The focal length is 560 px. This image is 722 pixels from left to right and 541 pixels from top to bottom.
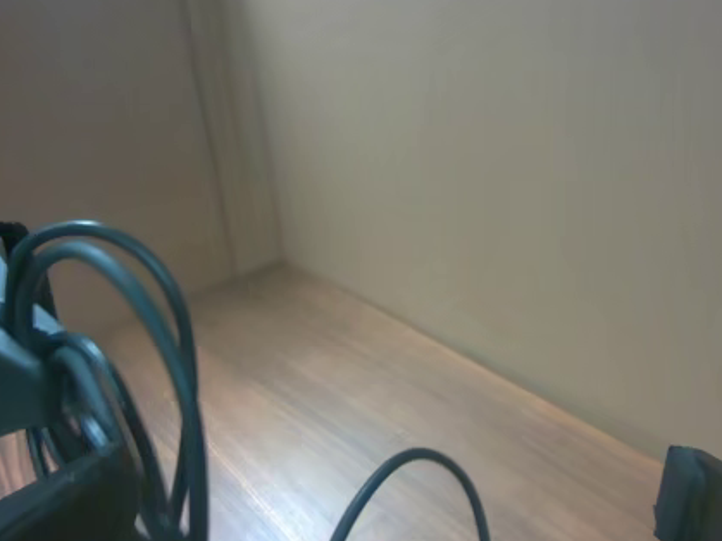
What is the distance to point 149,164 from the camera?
0.962 meters

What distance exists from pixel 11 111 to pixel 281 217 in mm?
479

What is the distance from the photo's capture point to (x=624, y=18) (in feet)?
1.721

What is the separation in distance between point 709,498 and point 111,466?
3.56 inches

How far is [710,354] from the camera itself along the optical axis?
1.890 ft

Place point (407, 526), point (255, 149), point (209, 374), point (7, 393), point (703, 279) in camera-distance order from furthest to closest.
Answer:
point (255, 149) > point (209, 374) > point (407, 526) > point (703, 279) > point (7, 393)

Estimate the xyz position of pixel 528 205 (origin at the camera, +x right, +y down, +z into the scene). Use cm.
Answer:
(21.1, -8.1, 68.8)

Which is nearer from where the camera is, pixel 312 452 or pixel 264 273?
pixel 312 452

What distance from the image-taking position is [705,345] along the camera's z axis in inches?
22.75

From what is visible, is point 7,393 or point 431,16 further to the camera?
point 431,16

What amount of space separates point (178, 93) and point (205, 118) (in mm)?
60

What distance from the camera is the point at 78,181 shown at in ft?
2.964

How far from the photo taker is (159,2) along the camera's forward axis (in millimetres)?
900

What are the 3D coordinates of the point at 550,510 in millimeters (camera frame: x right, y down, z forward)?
(213, 270, 610)

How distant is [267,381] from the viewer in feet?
2.793

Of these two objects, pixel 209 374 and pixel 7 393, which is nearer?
pixel 7 393

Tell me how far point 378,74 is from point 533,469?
1.871 ft

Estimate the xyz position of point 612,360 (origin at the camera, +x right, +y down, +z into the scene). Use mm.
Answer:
(315, 113, 674)

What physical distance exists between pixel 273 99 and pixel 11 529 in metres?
1.011

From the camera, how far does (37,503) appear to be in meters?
0.073

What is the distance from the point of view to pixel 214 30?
964 millimetres

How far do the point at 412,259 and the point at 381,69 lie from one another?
28.9cm

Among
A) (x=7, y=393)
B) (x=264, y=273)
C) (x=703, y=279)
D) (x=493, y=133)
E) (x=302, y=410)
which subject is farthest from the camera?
(x=264, y=273)
